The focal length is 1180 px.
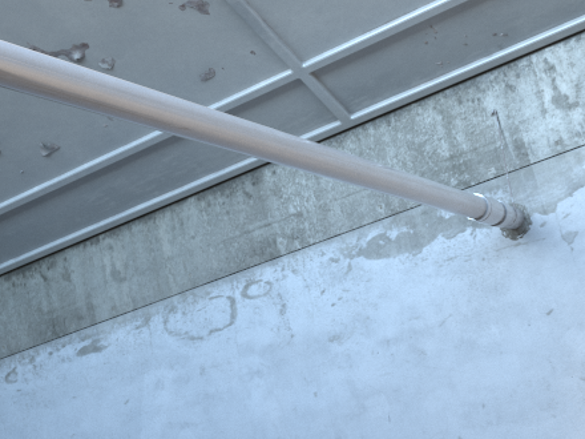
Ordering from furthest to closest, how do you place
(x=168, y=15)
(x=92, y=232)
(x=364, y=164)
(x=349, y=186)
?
(x=92, y=232), (x=349, y=186), (x=168, y=15), (x=364, y=164)

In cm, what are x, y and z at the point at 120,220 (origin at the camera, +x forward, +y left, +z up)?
(625, 92, 0)

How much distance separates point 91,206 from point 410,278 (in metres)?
1.80

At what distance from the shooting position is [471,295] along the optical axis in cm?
530

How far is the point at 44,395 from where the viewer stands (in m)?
6.46

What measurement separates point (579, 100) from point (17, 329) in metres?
3.32

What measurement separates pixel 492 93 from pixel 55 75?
10.3 feet

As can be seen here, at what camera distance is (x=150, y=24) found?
515cm

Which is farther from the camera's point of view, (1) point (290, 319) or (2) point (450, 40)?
(1) point (290, 319)

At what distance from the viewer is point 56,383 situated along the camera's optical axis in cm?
642

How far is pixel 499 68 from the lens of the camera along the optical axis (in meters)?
5.36

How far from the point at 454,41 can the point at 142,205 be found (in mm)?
1879

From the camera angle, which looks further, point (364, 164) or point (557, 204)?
point (557, 204)

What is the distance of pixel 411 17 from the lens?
5096mm

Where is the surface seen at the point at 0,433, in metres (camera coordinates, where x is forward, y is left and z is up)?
(6.59, 1.66, -1.22)

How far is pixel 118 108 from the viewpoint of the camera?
2779 mm

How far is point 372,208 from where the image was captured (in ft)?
18.3

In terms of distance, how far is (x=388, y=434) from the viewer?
17.8 ft

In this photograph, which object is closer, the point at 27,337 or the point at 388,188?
the point at 388,188

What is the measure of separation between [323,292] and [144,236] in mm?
1120

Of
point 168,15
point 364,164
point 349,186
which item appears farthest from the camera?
point 349,186

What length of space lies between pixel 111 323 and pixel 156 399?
0.50m

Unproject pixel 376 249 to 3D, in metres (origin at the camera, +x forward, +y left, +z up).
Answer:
(5.55, -0.39, -0.14)
